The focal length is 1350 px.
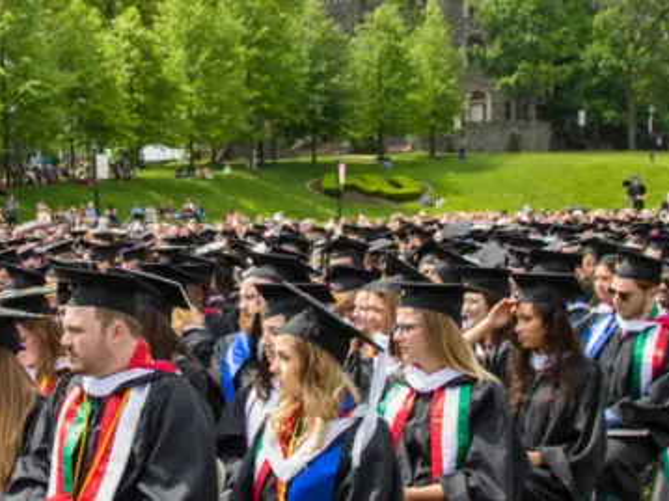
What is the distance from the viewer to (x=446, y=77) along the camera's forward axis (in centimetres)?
6964

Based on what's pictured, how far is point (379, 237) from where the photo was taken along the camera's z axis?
15.5m

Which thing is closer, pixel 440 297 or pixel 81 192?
pixel 440 297

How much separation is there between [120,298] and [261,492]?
77 cm

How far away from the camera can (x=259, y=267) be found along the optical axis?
842 centimetres

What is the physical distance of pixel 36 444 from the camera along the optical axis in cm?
415

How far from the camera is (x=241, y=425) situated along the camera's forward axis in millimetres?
5356

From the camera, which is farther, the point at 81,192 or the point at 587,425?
the point at 81,192

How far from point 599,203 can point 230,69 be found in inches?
620

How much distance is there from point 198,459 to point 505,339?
8.59ft

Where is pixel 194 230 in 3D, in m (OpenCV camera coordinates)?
(-2.08, -0.31, 20.06)

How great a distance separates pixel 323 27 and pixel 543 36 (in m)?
18.6

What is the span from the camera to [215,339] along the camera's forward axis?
7.60 m

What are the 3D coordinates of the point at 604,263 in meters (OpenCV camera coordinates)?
(1.50, 0.07, 7.86)

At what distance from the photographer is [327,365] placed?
4.34 metres

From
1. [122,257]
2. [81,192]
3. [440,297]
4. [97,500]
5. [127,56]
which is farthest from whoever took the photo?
[127,56]

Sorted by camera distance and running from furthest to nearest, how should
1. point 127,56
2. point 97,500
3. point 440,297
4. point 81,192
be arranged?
point 127,56 > point 81,192 > point 440,297 > point 97,500

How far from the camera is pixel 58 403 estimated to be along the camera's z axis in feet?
13.6

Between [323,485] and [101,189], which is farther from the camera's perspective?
[101,189]

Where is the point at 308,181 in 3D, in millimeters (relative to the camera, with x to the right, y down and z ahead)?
(-1078, -2774, 54634)

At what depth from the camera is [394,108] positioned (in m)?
64.4

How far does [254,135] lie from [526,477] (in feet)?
174

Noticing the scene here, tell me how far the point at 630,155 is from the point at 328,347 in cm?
6620
